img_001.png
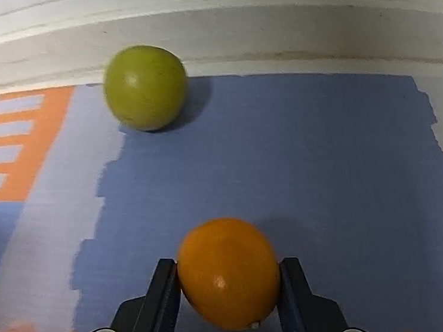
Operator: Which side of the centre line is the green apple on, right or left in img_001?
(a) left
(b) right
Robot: (a)
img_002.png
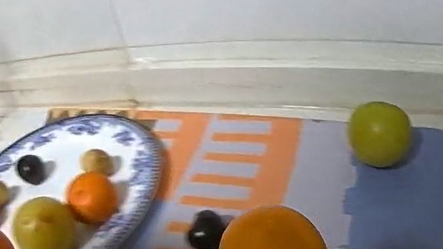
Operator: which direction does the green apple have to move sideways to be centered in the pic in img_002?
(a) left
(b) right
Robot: (a)
